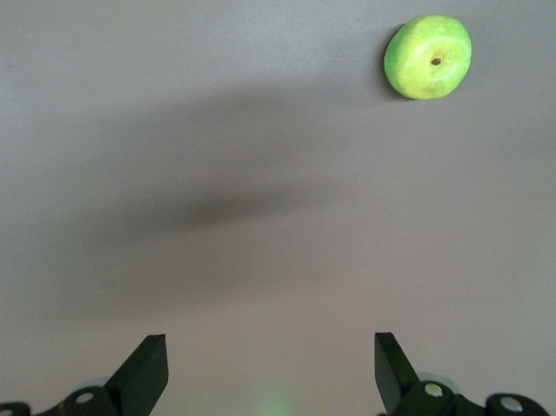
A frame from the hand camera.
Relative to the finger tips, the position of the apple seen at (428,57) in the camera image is higher.
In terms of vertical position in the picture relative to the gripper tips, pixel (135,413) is further down.
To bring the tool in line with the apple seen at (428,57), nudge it right.
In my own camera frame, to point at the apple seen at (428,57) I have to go up.
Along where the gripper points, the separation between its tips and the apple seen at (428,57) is 19.4 cm.
